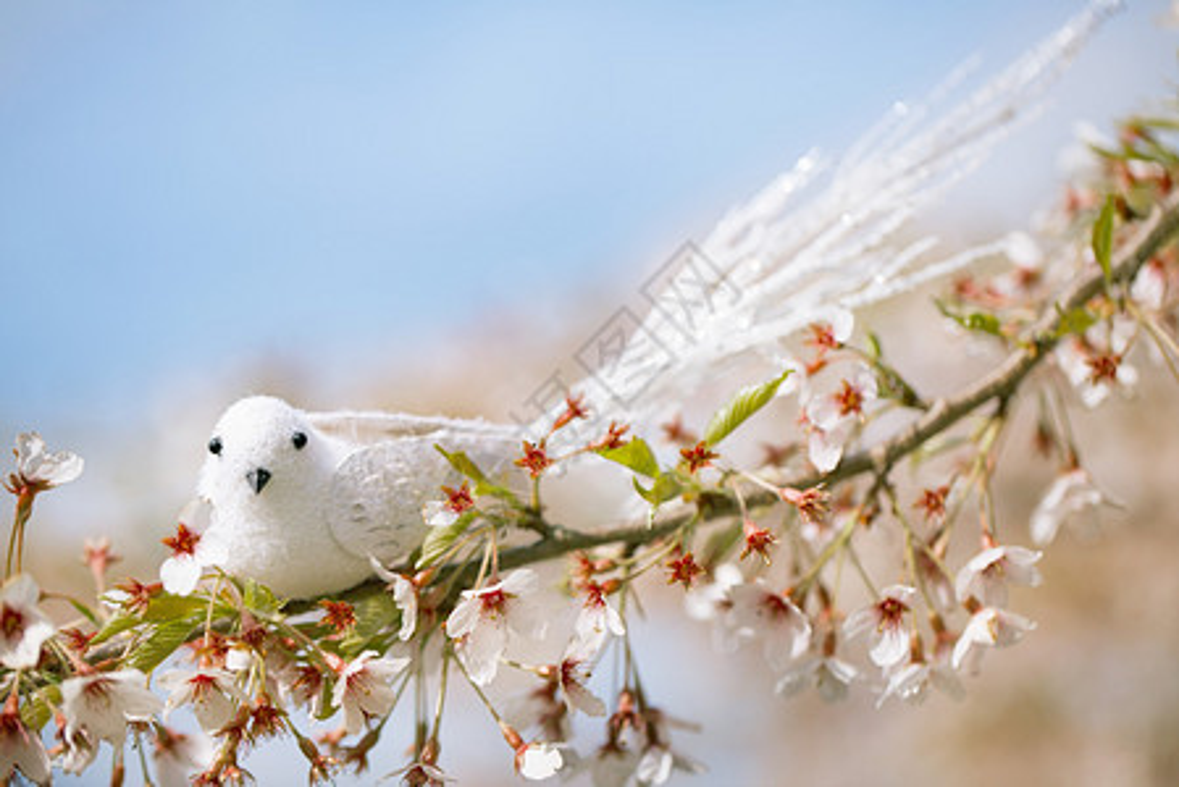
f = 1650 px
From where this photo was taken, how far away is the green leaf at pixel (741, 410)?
around 46.6 centimeters
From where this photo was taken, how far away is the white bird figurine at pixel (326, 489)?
around 45.0 centimeters
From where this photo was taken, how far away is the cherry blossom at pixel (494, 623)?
around 43.4 centimeters
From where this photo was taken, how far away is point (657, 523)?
around 48.0 centimeters
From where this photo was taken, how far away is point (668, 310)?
around 53.9 centimeters
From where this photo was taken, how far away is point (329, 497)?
around 45.0 centimeters
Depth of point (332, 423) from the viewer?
around 47.2 centimeters
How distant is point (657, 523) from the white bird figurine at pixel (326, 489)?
around 9.7 centimeters
